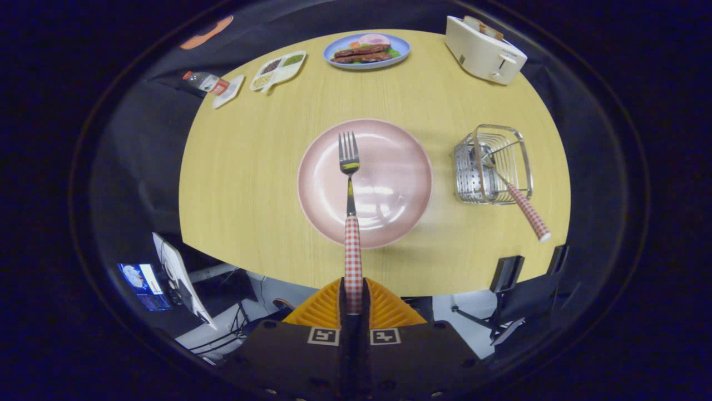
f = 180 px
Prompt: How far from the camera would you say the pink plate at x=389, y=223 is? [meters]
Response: Roughly 0.259 m

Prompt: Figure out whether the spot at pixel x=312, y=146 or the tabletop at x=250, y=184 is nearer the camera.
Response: The spot at pixel x=312, y=146

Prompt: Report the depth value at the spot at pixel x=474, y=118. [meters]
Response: Roughly 0.242 m

